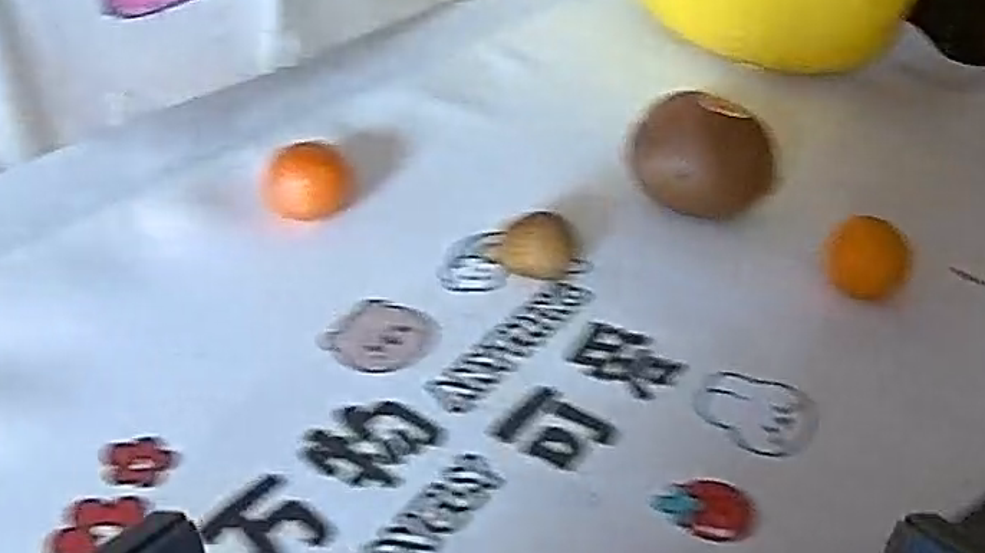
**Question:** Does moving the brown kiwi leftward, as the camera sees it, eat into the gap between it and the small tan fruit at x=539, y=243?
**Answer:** yes

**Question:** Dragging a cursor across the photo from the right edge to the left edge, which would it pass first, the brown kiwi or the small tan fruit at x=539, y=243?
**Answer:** the brown kiwi

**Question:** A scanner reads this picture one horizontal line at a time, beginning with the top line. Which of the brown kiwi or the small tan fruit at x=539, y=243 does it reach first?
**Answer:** the brown kiwi

